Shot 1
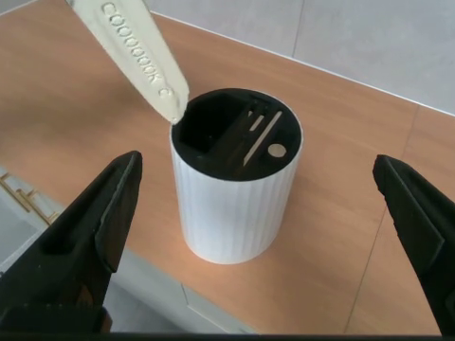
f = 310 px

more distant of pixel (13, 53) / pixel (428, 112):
Pixel (13, 53)
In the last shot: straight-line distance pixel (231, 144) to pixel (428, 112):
545 mm
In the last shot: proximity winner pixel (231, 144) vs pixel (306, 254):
Pixel (231, 144)
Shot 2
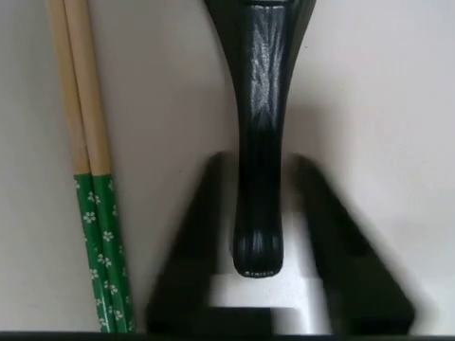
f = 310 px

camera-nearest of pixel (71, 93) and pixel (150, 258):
Pixel (71, 93)
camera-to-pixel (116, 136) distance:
138 mm
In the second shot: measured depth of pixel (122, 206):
145 mm
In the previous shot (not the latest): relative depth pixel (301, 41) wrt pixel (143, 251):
254 mm
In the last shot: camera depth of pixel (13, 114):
134 mm
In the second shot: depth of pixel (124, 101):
135 mm
